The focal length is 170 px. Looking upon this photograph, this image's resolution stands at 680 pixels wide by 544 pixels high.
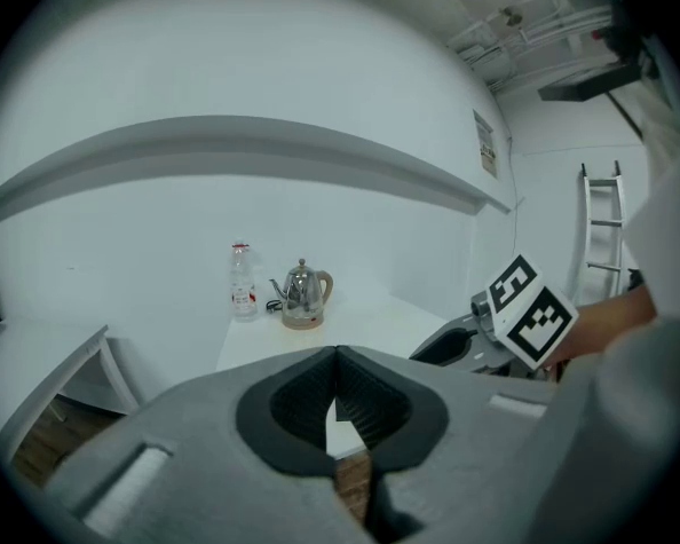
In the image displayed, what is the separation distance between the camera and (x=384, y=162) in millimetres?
751

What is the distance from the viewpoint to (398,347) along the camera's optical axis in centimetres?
49.0

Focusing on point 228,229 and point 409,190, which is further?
point 409,190

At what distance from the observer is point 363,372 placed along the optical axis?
7.9 centimetres

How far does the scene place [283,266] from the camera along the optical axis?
0.699m

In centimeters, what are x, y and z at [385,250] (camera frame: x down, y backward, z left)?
(-11.3, -88.0, -23.6)

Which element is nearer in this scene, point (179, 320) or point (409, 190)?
point (179, 320)

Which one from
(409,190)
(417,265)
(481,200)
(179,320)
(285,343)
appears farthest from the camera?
(481,200)

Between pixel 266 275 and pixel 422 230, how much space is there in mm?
889

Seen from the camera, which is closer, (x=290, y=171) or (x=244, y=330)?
(x=244, y=330)

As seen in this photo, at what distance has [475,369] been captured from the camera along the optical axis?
12.8 centimetres

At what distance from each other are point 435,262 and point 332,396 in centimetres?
116.8

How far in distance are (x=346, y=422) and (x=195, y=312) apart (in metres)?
0.704

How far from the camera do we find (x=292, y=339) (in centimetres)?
52.4

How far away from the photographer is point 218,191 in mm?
538

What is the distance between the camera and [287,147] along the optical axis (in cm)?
59.5

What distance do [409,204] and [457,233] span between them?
1.769ft

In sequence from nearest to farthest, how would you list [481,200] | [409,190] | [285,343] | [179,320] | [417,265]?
[285,343], [179,320], [409,190], [417,265], [481,200]

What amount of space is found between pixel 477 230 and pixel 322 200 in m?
1.336

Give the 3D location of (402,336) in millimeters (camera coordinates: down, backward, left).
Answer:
(218, -550, -211)

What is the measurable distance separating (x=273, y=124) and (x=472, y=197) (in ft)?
4.764

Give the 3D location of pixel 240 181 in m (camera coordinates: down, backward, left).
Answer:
(-0.348, -0.563, 0.382)

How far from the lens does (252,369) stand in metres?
0.073
